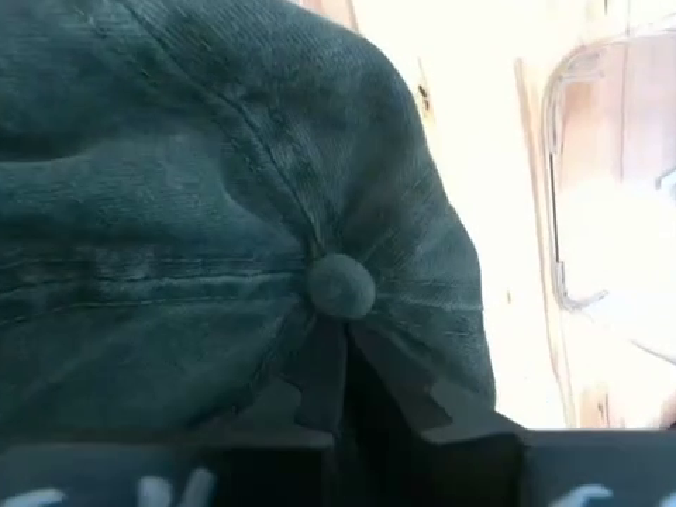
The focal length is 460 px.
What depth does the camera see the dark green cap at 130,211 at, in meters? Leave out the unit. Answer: 0.103
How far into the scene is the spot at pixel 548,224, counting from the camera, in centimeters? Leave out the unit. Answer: 25.7
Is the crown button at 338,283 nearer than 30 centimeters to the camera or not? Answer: yes
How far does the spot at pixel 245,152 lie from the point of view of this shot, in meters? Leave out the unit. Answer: 0.116
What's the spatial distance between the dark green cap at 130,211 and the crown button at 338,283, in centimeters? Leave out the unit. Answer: 5.4
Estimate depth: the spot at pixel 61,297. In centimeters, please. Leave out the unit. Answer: 10.6
